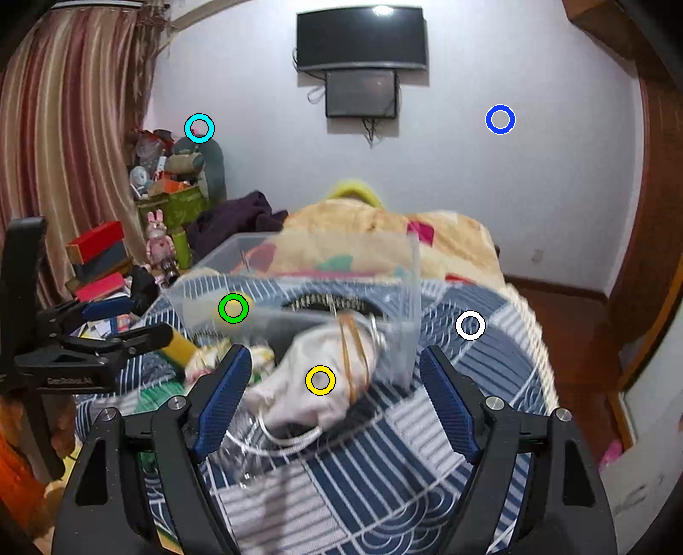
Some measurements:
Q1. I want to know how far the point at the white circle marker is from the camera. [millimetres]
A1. 249 mm.

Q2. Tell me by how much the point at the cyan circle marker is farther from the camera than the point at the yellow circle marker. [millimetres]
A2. 1339 mm.

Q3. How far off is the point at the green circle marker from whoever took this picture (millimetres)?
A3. 213 mm.

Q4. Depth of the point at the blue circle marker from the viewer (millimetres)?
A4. 1057 mm.

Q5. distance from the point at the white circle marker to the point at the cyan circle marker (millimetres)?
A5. 2044 mm.

